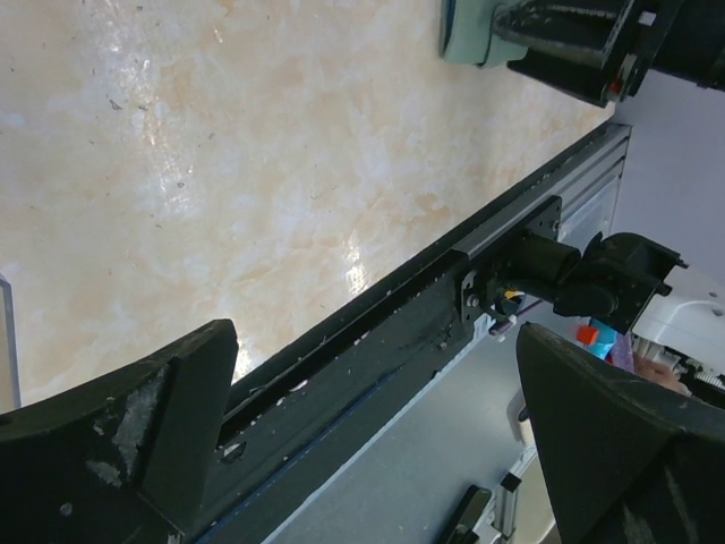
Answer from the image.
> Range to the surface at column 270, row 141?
That's 10.5 inches.
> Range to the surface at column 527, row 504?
That's 36.7 inches.
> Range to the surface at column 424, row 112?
That's 13.9 inches.
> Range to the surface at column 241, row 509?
That's 13.9 inches.
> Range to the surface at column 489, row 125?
That's 16.5 inches.
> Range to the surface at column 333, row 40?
That's 10.8 inches.
